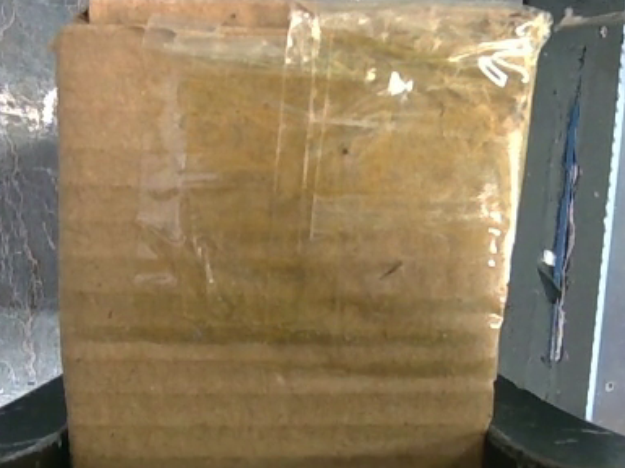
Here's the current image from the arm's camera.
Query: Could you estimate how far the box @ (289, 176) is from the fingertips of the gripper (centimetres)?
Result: Looks like 8.5 centimetres.
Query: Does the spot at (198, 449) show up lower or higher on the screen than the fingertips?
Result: In the image, the spot at (198, 449) appears lower than the fingertips.
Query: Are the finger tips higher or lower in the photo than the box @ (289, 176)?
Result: The finger tips are lower in the photo.
